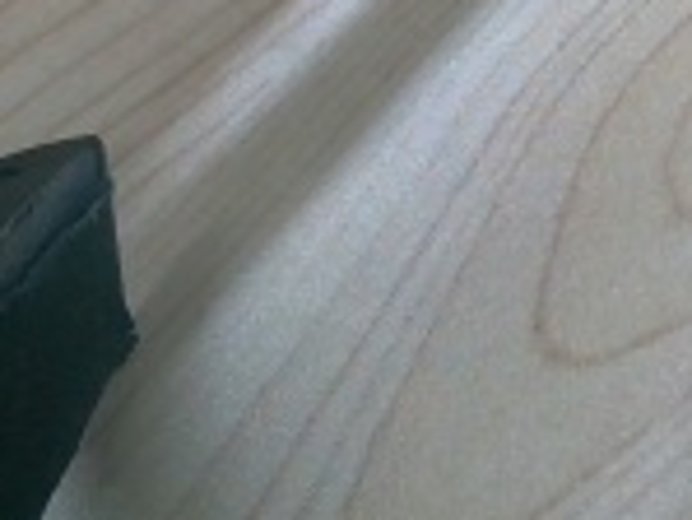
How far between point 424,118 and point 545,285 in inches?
0.93

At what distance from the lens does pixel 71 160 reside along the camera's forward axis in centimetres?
8.6

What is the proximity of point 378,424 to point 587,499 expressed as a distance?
0.070 ft

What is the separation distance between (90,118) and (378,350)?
0.043 m

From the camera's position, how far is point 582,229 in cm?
10.6

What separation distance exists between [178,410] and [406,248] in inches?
1.11

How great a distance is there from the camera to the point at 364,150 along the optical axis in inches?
4.39

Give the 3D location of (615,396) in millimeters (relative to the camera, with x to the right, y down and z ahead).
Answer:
(27, 14, 99)

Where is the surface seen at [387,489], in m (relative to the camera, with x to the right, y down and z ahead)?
(0.004, 0.022, 0.097)

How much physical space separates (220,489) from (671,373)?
46 millimetres

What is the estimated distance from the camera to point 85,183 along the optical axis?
8.6cm

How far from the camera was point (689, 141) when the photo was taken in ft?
0.358

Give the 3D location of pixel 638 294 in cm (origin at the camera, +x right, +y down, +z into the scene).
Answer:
(3.0, 0.4, 10.3)

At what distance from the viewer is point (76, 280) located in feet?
0.276

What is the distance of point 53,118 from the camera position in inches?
4.57

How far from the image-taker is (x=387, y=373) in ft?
0.333

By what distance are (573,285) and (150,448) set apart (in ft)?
0.149

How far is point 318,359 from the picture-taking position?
103 millimetres
